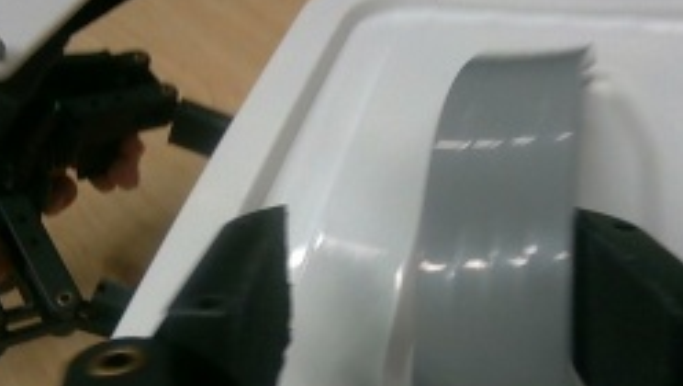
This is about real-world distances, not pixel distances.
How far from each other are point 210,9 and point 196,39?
0.134 feet

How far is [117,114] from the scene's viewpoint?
25.0 centimetres

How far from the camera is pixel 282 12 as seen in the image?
1.581ft

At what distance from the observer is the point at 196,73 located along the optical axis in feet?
1.50

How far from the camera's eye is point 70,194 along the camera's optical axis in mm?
271

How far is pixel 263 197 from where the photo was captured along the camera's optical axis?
0.19 metres

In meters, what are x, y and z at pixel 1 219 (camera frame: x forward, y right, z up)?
(0.204, -0.114, -0.009)

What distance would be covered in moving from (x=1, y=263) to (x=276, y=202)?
0.323ft

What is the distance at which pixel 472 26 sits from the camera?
21.7 cm

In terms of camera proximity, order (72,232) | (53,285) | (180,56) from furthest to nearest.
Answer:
(180,56) > (72,232) > (53,285)

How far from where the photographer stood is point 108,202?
386 mm

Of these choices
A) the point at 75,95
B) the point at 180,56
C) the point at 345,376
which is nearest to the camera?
the point at 345,376

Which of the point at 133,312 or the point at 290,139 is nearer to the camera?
the point at 133,312

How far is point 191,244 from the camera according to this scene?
0.17 m

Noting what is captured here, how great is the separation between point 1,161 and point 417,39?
15.1cm

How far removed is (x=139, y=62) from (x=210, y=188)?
4.22 inches

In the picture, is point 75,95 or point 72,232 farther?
point 72,232

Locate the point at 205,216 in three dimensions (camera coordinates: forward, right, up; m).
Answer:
(0.181, -0.041, -0.007)

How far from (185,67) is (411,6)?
0.28 metres

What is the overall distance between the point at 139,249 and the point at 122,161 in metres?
0.10

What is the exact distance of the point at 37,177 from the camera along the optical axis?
23.0cm

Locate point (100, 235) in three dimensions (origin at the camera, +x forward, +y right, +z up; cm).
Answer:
(36.8, -14.6, -2.6)

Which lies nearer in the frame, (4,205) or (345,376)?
(345,376)
